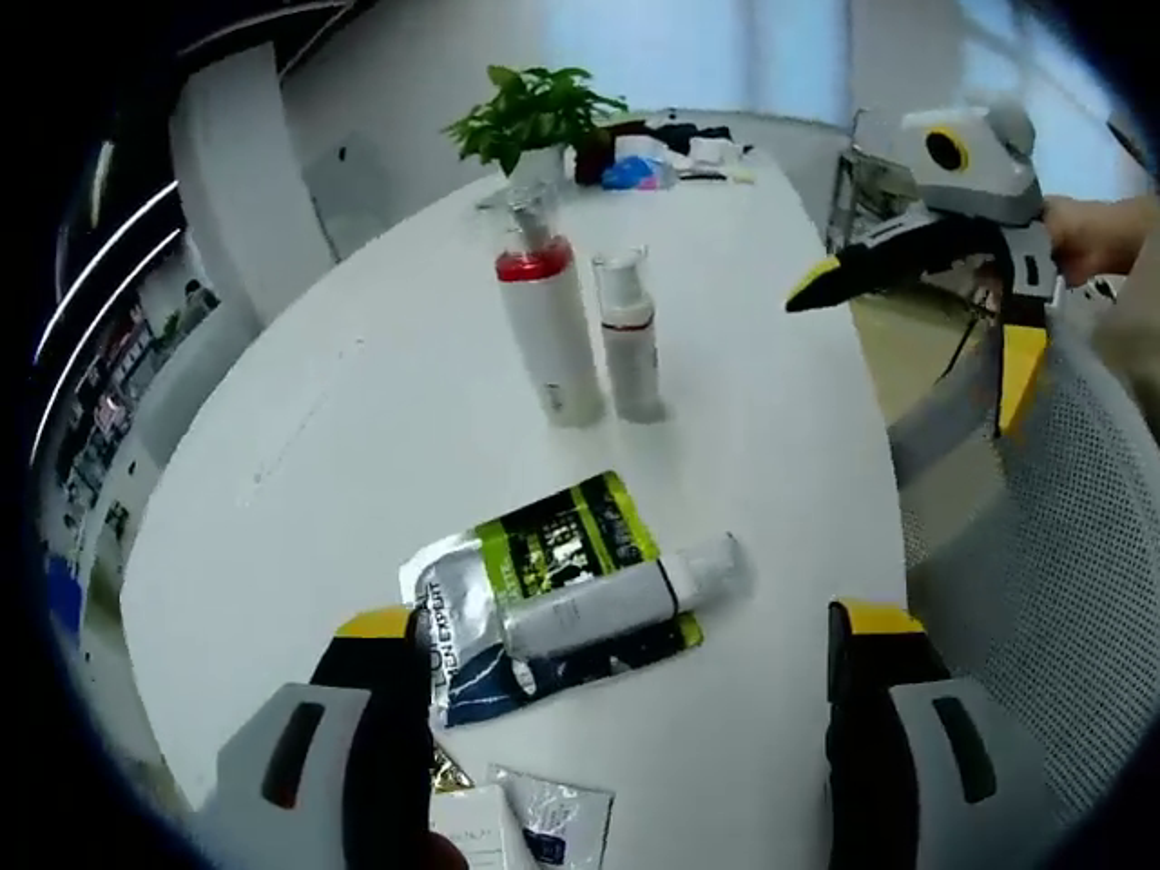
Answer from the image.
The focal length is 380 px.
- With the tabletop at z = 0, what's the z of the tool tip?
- 76 mm
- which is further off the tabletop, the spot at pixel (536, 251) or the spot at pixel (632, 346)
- the spot at pixel (536, 251)
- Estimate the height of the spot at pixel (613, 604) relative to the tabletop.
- 32 mm
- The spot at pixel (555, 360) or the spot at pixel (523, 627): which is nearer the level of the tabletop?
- the spot at pixel (523, 627)
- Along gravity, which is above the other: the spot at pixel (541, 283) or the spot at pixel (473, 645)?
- the spot at pixel (541, 283)
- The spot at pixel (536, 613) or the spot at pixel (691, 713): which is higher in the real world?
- the spot at pixel (536, 613)
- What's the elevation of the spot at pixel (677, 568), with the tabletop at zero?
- 30 mm
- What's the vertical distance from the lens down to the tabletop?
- 203 mm
